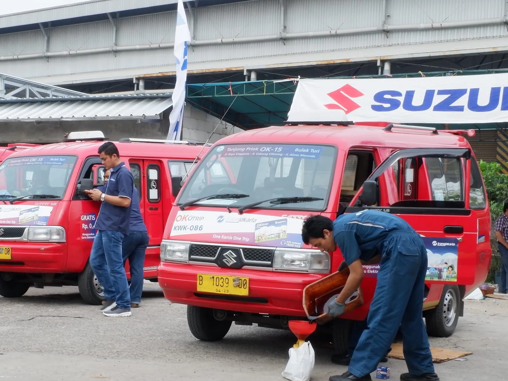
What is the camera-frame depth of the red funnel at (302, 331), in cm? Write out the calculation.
Opposite edges: (288, 326), (316, 326)
Physical size across the view ≈ 21.6 cm
Size in the image = 316 - 288 = 28 px
Focal length ≈ 790 px
Distance from the camera = focal length · physical size / size in the image = 790 · 21.6 / 28 = 609.4 cm
